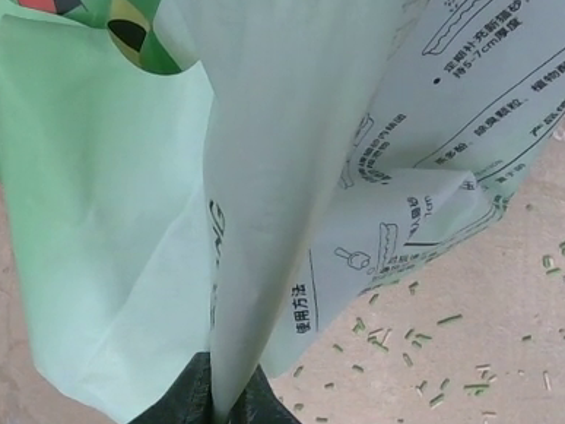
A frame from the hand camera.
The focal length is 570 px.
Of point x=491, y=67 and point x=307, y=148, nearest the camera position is point x=307, y=148.
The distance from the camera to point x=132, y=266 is 5.8 inches.
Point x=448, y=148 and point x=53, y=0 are 4.8 inches apart.
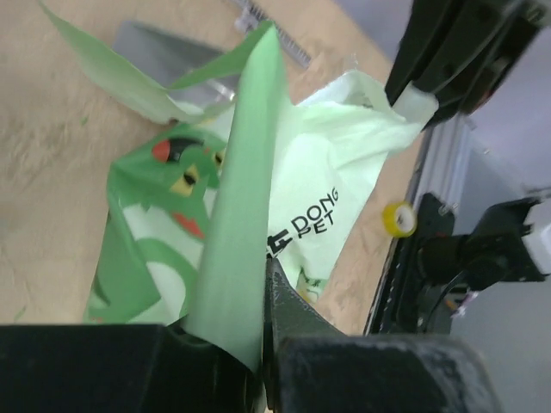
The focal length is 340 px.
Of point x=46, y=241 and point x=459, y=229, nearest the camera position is point x=46, y=241.
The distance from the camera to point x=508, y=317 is 21.7 inches.
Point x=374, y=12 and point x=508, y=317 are 20.9 inches apart.
